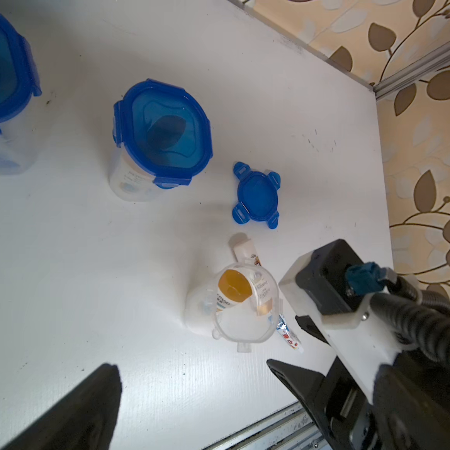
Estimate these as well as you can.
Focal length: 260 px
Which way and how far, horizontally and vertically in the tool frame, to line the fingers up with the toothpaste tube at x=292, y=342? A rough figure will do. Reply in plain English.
You'd move 3 in right and 12 in down.

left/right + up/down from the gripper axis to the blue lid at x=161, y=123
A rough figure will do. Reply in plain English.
Translate 3 in left and 3 in up.

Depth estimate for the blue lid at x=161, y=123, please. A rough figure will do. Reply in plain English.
The depth is 9 in.

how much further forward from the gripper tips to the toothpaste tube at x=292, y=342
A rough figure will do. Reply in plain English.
About 11 in along the axis.

